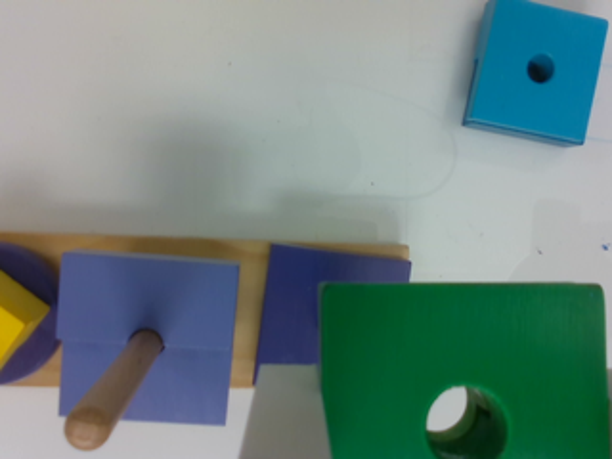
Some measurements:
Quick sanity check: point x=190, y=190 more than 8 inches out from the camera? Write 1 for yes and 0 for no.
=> 1
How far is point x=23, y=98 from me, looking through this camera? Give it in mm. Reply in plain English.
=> Looking through the camera, point x=23, y=98 is about 341 millimetres away.
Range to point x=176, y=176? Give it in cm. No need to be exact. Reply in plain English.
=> Along the camera's viewing axis, point x=176, y=176 is 35 centimetres out.
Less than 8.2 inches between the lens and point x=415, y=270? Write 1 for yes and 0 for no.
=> 0
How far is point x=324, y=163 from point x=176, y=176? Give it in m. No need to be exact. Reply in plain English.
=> A string stretched from point x=324, y=163 to point x=176, y=176 would measure 0.09 metres.
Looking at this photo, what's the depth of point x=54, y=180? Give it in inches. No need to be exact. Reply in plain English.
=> Relative to the camera, point x=54, y=180 sits at a depth of 14 inches.
